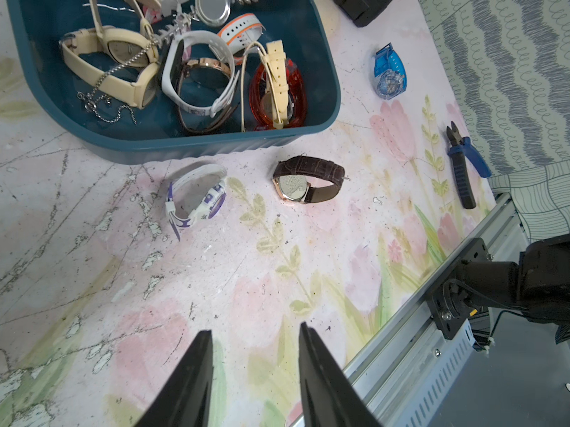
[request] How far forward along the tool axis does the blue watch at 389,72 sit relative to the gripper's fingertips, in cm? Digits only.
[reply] 33.5
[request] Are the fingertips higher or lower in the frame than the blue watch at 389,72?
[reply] lower
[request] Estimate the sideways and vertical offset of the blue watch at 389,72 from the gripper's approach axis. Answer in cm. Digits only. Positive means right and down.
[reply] 19.6, -9.6
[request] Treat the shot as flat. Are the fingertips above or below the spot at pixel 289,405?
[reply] above
